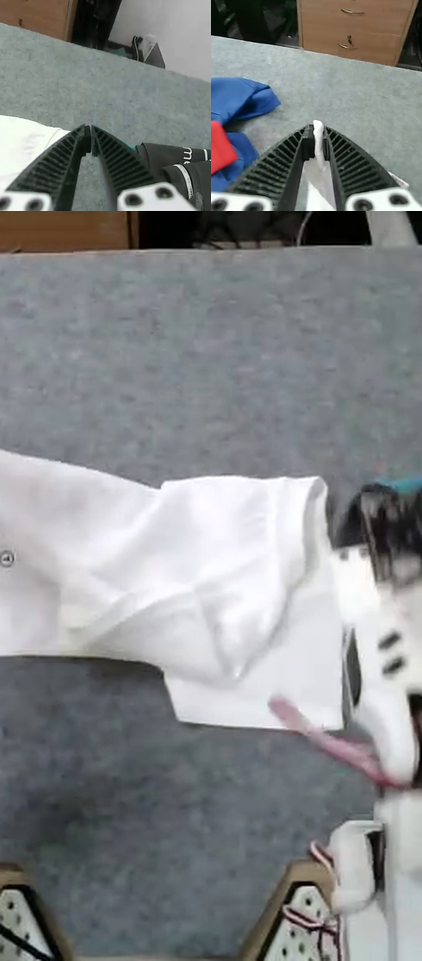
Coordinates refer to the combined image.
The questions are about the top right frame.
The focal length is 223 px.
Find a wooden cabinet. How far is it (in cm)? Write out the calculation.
Pixel: (357, 22)
Edges: (298, 21), (411, 21)
Size in pixels = 411 − 298 = 113 px
True size ≈ 56.1 cm
Depth = focal length × true size / size in pixels = 223 × 56.1 / 113 = 110.7 cm
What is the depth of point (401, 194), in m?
0.07
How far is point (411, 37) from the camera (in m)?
1.53
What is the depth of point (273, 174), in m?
0.09
